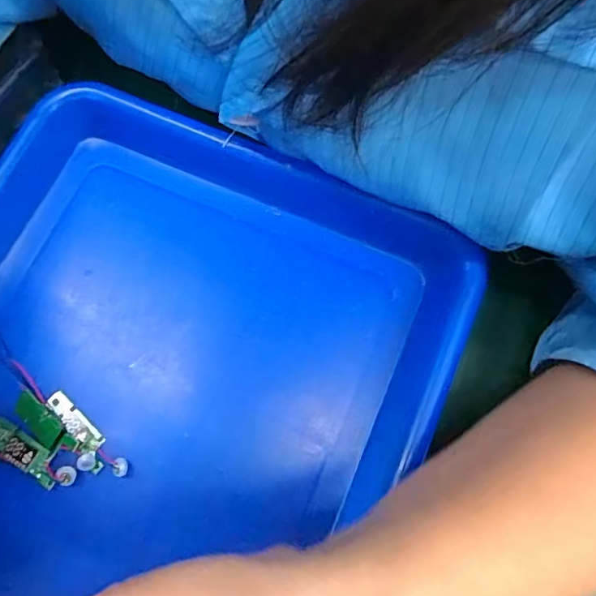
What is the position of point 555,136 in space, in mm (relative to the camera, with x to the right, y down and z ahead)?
(81, -52, 163)

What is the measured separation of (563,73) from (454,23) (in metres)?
0.034

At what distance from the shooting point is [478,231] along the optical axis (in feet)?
0.670

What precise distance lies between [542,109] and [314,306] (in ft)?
0.437

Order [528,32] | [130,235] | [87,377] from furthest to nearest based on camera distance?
[130,235], [87,377], [528,32]

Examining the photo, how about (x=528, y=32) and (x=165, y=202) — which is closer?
(x=528, y=32)

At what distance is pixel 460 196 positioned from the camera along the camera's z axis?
19.4cm

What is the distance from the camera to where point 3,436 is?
8.24 inches

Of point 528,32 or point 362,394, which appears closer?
point 528,32

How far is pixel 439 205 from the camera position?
0.664 feet

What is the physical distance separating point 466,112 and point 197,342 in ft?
0.517

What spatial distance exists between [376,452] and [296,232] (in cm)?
11.7

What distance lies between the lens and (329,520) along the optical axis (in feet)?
0.710

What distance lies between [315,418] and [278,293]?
0.066 meters

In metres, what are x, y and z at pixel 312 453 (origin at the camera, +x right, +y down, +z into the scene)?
(0.005, 0.074, 0.232)

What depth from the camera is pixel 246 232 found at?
10.13 inches

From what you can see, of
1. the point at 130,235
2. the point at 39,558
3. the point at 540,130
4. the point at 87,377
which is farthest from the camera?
the point at 130,235

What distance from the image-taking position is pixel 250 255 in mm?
255

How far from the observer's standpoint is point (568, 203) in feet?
0.589

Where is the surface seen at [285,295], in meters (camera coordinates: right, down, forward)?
(-0.009, -0.002, 0.255)

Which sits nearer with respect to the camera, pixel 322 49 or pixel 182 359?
pixel 322 49

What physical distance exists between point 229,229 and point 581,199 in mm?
156

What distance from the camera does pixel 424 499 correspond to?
164 mm
